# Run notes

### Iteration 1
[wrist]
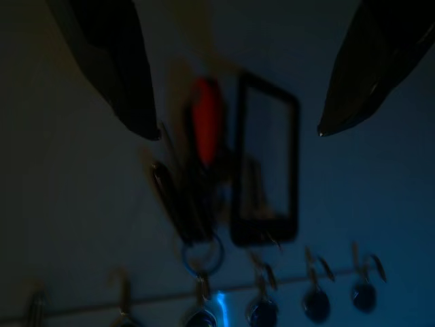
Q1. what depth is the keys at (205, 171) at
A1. 0.157 m

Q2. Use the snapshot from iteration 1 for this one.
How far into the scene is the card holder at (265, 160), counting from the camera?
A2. 0.190 m


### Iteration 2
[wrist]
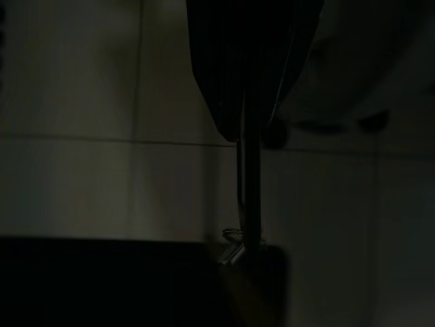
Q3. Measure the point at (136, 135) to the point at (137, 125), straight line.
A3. 0.023 m

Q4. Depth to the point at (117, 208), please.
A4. 0.660 m

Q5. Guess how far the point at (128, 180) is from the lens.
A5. 0.654 m

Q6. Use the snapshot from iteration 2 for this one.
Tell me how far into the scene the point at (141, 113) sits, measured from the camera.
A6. 0.648 m

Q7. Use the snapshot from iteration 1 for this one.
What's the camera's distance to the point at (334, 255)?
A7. 0.202 m

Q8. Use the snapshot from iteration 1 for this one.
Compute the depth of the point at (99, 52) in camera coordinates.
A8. 0.065 m

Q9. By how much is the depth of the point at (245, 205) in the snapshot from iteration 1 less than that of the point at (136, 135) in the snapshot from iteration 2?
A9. 0.468 m

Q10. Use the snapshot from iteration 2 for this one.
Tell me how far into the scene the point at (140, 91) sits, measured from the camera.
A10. 0.649 m

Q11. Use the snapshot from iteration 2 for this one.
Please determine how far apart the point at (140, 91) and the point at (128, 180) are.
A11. 0.215 m

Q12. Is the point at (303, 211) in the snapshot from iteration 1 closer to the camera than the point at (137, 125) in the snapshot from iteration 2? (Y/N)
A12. Y

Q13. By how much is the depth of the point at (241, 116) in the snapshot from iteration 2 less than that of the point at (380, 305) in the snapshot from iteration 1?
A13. 0.124 m

